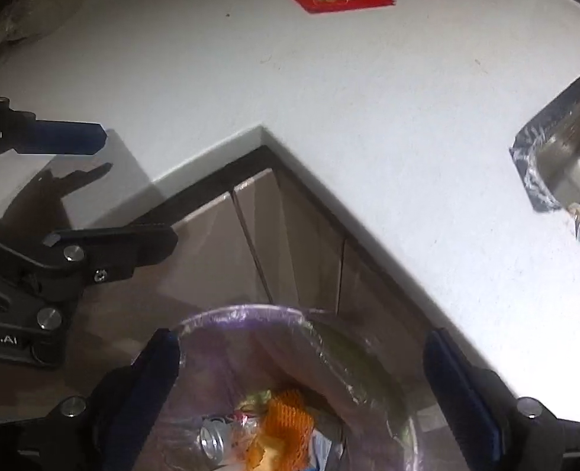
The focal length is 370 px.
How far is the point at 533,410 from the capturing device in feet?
0.220

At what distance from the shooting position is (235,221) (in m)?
0.293

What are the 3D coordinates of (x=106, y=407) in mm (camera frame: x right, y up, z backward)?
(-45, -42, -74)

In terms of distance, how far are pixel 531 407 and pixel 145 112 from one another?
0.894 feet

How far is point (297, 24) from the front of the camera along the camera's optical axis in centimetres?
29.3

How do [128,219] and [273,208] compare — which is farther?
[273,208]

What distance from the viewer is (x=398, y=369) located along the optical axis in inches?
11.09

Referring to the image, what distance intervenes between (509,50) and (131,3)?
46.6 cm

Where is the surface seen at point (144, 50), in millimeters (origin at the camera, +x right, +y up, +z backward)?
(-140, 176, -298)

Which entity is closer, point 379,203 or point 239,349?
point 379,203

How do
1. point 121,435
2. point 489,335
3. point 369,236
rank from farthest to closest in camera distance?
point 369,236, point 489,335, point 121,435

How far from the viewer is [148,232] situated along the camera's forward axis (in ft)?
0.429

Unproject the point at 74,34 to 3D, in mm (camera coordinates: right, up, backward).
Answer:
(-290, 268, -372)

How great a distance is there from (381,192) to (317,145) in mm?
48

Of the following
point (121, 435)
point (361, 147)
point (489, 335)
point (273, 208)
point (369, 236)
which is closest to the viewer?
point (121, 435)

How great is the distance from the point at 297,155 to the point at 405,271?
89 mm

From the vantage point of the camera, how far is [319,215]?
25.4 cm

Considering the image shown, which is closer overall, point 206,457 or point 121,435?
point 121,435

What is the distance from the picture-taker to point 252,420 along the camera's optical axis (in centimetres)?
43.2

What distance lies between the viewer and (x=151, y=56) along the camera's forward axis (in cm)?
29.0

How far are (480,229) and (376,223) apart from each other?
2.19 inches

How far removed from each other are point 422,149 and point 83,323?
27.3 cm

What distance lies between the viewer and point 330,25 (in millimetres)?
288
